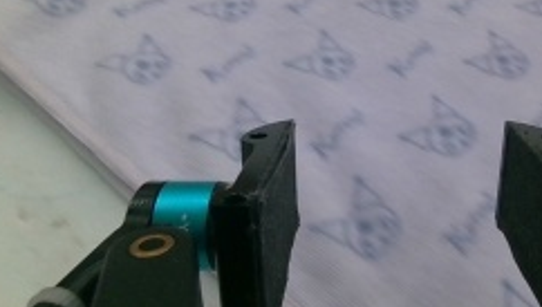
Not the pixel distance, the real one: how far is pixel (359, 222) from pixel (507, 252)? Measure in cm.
About 5 cm.
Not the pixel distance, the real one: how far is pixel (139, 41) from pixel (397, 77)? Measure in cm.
About 12 cm.
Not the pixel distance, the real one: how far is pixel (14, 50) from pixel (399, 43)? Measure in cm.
About 17 cm.
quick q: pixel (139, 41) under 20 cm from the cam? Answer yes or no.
No.
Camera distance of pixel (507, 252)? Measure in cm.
Its depth is about 16 cm.
